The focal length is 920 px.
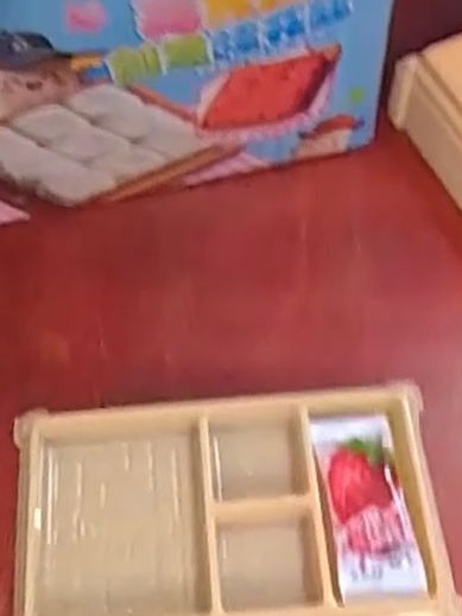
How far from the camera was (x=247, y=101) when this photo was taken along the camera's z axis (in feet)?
1.079

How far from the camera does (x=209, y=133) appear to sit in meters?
0.340

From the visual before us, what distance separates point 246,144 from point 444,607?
177 mm

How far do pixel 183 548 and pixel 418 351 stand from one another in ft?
0.354

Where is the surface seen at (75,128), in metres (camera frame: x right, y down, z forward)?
(-0.055, -0.063, 0.318)

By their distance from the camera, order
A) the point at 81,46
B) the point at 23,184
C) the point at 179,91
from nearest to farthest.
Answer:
the point at 81,46, the point at 179,91, the point at 23,184

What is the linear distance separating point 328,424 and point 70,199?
5.23 inches

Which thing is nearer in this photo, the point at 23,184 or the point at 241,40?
the point at 241,40

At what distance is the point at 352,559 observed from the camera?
29.6 cm

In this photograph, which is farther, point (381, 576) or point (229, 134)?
point (229, 134)

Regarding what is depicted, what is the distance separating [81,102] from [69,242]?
77 millimetres

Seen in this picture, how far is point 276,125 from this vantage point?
1.135ft

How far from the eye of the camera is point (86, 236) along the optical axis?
368mm

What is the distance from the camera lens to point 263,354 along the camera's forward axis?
35.2 cm

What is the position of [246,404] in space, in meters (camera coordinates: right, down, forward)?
(0.005, 0.032, 0.320)

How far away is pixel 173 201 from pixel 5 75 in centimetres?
10.3

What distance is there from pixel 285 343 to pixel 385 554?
0.289 feet

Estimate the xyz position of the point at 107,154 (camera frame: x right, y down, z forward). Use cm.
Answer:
(-4.6, -5.7, 33.6)

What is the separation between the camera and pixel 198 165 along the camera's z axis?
36.0 centimetres

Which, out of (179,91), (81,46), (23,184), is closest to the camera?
(81,46)

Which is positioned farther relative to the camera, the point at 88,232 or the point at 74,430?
the point at 88,232

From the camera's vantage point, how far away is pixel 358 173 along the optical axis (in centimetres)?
37.7

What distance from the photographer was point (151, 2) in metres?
0.269
